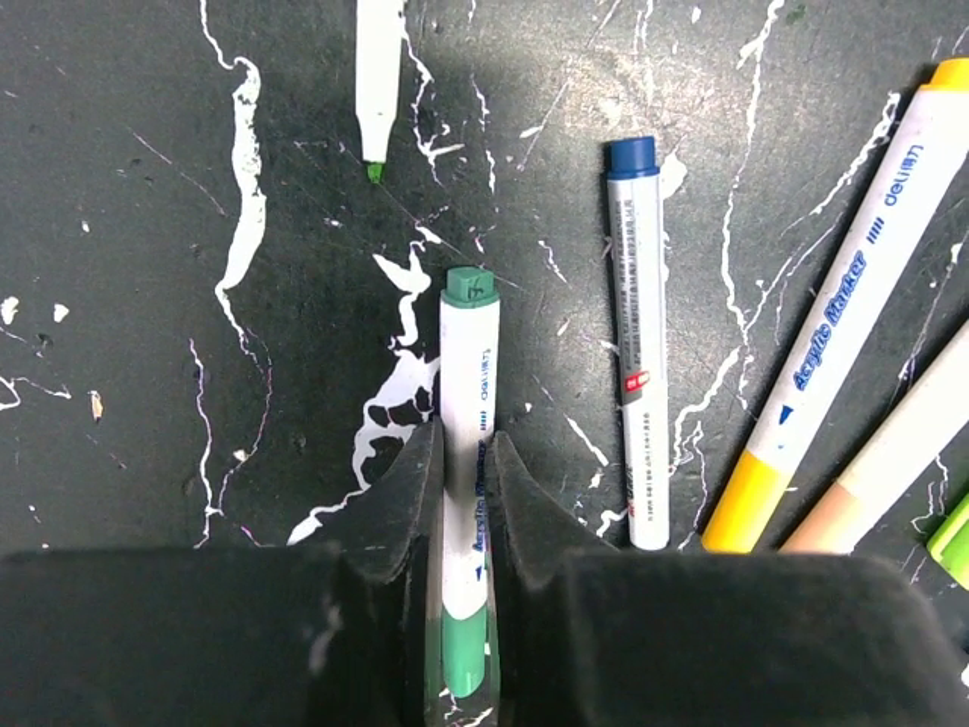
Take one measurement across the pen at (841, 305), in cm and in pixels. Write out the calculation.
Physical size ≈ 1.3 cm
Edges: (818, 294), (874, 322)
Apparent size = √((874 - 818)² + (322 - 294)²) = 63 px
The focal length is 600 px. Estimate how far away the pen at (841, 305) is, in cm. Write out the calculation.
Depth = focal length × physical size / apparent size = 600 × 1.3 / 63 = 12.4 cm
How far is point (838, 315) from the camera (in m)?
0.130
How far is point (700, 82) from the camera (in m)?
0.121
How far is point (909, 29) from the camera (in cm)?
11.8
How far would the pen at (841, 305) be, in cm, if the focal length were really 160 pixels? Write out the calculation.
Depth = focal length × physical size / apparent size = 160 × 1.3 / 63 = 3.3 cm
